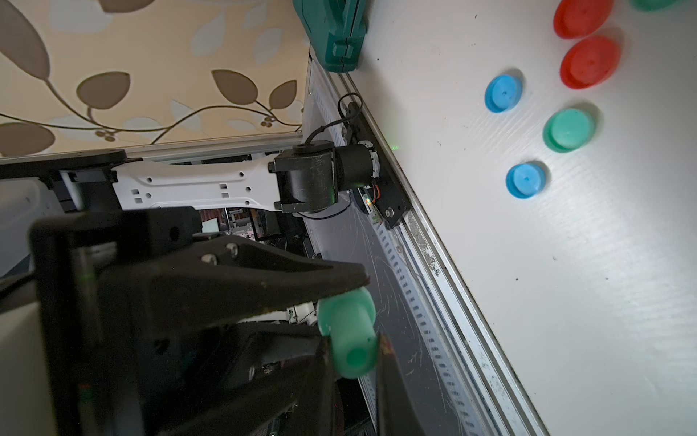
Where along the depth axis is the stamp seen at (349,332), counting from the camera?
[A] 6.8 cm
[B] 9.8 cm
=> B
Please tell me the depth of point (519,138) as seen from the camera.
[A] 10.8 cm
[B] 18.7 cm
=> B
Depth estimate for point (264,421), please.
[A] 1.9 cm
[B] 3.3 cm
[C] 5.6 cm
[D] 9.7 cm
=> D
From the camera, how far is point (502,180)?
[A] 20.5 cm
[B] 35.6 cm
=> A
